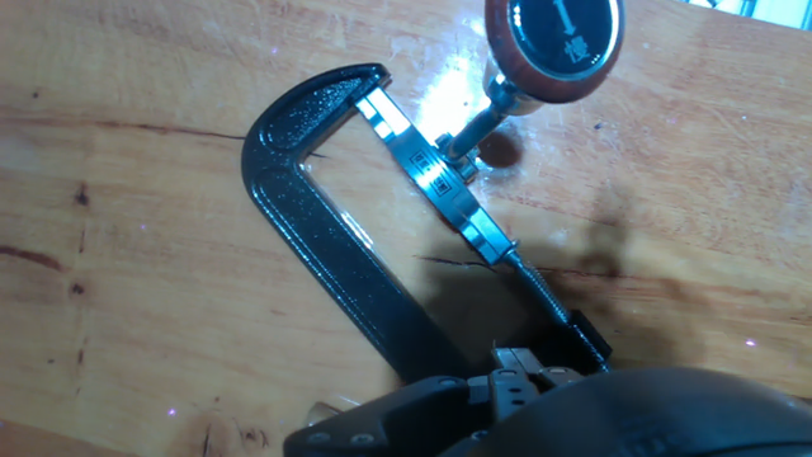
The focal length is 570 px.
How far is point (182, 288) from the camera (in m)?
0.46
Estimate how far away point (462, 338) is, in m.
0.44
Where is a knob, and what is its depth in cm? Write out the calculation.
Location: (553, 37)
Endpoints: (491, 51), (618, 51)
Size in the image = 618 - 491 = 127 px
Real size: about 3.7 cm
Depth = focal length * real size / size in the image = 570 * 3.7 / 127 = 16.6 cm
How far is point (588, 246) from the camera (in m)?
0.43
